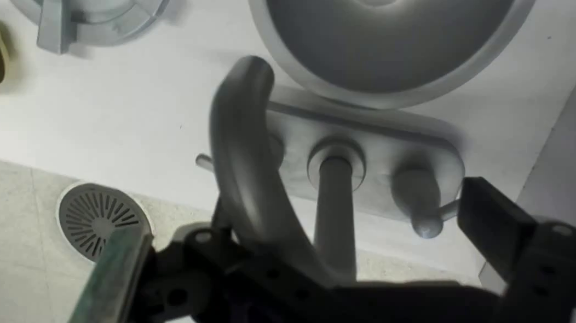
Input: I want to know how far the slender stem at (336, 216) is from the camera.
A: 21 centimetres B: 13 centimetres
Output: A
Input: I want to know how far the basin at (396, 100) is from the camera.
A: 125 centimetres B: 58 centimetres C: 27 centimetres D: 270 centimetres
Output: C
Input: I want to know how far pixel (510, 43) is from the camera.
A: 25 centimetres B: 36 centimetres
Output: A
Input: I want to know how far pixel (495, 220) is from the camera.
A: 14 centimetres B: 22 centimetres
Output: A
